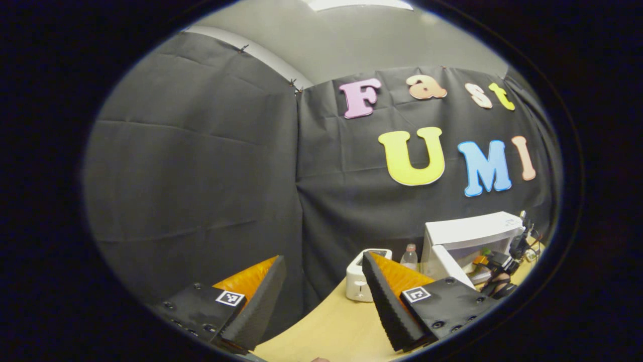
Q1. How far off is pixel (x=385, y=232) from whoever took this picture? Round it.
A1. 29 in.

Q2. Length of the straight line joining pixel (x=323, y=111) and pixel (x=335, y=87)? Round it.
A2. 11 in.

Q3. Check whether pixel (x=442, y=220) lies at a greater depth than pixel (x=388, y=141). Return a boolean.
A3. False

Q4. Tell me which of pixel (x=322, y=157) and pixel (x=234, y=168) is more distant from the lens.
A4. Pixel (x=322, y=157).

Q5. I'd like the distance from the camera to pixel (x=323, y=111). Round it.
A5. 40 in.

